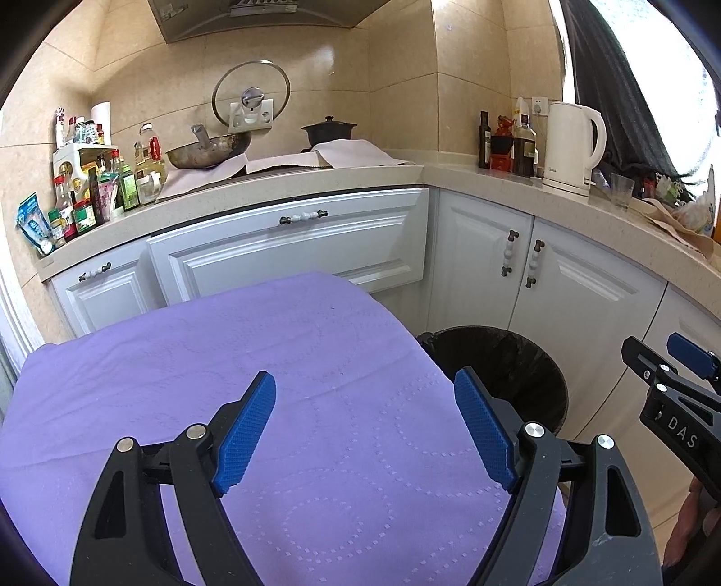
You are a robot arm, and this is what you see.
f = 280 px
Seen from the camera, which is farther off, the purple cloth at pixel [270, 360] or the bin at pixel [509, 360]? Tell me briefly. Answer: The more distant is the bin.
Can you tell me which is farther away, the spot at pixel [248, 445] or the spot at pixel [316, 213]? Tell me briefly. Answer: My answer is the spot at pixel [316, 213].
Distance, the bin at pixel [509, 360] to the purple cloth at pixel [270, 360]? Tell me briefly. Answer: Straight line: 41.7 centimeters.
